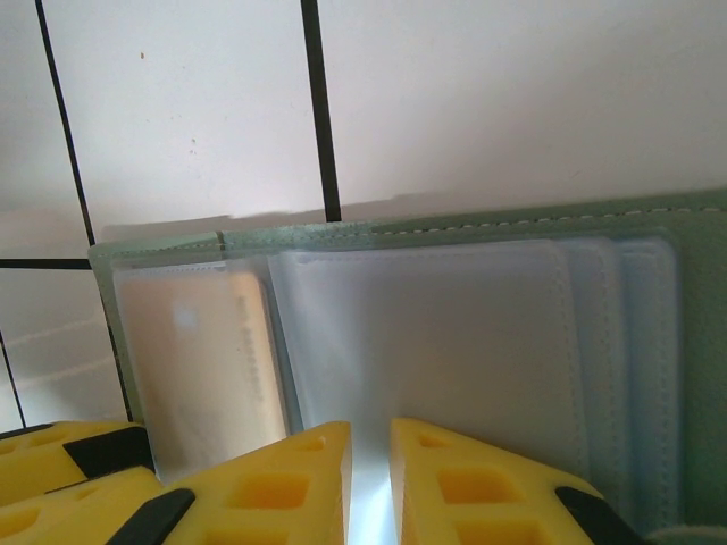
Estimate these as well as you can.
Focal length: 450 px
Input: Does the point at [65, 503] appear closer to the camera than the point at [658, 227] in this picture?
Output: No.
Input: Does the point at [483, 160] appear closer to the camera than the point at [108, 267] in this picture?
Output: Yes.
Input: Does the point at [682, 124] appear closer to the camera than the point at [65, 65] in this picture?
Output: Yes.
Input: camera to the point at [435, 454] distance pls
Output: Approx. 73 millimetres.
